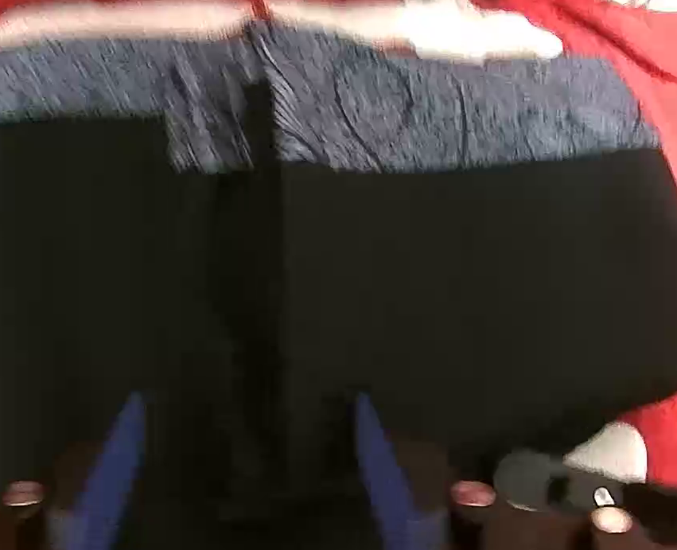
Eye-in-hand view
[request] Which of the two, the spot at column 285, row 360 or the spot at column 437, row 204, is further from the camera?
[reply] the spot at column 437, row 204
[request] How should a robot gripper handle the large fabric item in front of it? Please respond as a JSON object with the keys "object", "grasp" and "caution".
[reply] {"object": "large black fabric item with a blue-grey band", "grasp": "pinch a fold or an edge of the fabric gently between the two fingers and lift slowly", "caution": "avoid catching the surface beneath it, and do not pull sharply, as the fabric may stretch or bunch"}
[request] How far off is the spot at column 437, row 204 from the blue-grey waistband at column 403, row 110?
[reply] ~4.2 cm
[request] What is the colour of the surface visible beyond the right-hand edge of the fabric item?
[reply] The surface is red.
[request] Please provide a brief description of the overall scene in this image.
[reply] A large piece of black fabric, apparently a garment, with a heathered blue-grey band along its upper edge lies across a red surface. Two blue gripper fingers extend into view from the bottom, and a pale, elongated shape is visible along the top. The image is somewhat blurry.
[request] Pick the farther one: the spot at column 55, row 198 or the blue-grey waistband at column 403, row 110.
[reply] the blue-grey waistband at column 403, row 110
